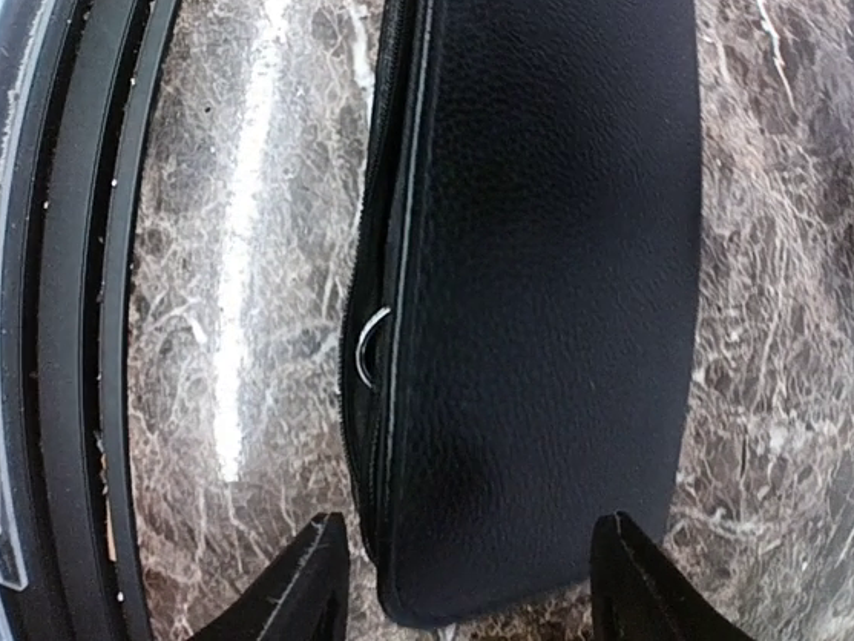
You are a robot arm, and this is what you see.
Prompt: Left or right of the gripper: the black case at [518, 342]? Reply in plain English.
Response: Relative to my fingers, the black case at [518, 342] is on my right.

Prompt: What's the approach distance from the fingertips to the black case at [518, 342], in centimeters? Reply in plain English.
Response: Projected onto the approach axis, the distance from the fingertips to the black case at [518, 342] comes to 5.8 cm.

